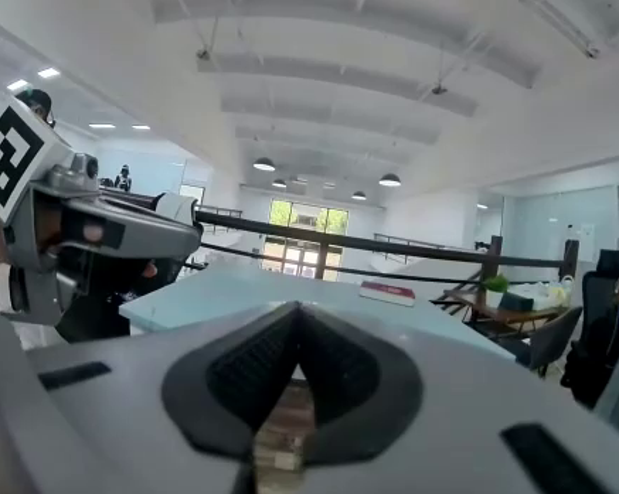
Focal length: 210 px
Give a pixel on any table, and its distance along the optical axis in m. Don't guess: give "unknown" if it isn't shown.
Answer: (231, 295), 0.83 m
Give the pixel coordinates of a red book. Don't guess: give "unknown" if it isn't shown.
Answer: (388, 295)
